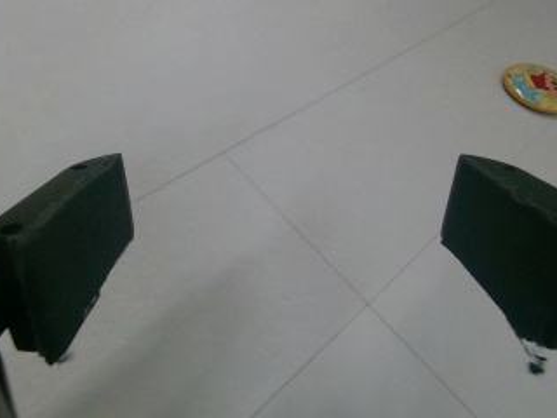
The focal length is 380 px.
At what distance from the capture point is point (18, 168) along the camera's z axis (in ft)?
0.515

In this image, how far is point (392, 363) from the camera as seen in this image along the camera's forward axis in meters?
0.141

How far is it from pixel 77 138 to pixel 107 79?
0.137ft

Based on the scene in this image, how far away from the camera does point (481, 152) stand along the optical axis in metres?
0.207

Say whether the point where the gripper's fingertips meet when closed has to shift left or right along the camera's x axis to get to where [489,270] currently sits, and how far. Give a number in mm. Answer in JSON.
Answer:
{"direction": "right", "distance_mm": 45}

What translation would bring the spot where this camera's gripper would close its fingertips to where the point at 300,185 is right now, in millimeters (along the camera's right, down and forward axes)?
(10, -6, 69)

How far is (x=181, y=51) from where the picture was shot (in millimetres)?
213

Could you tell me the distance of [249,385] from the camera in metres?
0.128

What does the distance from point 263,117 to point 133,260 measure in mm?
98

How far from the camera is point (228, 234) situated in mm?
157

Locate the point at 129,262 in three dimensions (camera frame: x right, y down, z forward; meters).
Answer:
(-0.058, 0.021, 0.144)

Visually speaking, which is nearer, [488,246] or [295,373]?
[488,246]

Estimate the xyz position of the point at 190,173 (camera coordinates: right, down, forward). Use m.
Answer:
(-0.040, -0.016, 0.170)

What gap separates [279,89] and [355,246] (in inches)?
3.88

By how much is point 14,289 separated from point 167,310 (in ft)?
0.263

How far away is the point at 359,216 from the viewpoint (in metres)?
0.173

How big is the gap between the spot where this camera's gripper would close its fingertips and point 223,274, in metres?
0.055

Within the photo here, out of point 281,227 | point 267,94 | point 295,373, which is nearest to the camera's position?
point 295,373

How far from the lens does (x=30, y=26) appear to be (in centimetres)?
20.4

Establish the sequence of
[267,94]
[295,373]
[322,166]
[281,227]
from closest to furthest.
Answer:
[295,373]
[281,227]
[322,166]
[267,94]

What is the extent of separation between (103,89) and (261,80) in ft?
0.274

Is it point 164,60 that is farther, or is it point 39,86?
point 164,60

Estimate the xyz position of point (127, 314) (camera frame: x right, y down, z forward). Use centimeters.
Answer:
(-5.4, 3.8, 13.3)

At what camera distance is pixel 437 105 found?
0.222 metres

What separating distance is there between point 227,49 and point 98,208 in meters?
0.169

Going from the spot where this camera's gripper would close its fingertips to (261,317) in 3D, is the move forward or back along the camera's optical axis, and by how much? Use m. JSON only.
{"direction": "forward", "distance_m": 0.034}

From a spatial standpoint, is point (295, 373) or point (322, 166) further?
point (322, 166)
